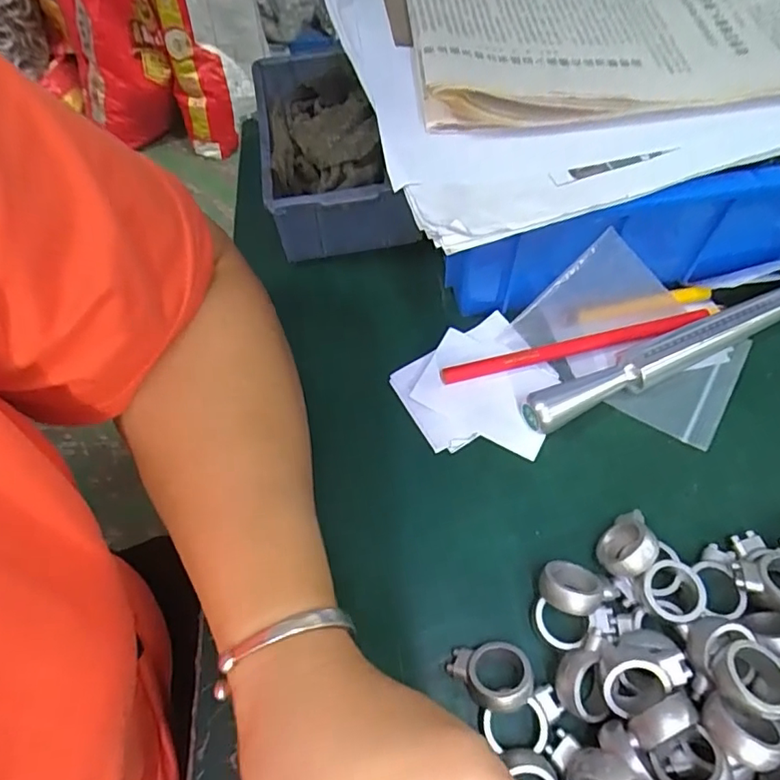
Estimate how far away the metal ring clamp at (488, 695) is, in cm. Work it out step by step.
Endpoints: (445, 671), (532, 671)
Physical size ≈ 3.6 cm
Size in pixels = 532 - 445 = 87 px
Focal length ≈ 540 px
Distance from the camera = focal length · physical size / size in pixels = 540 · 3.6 / 87 = 22.3 cm
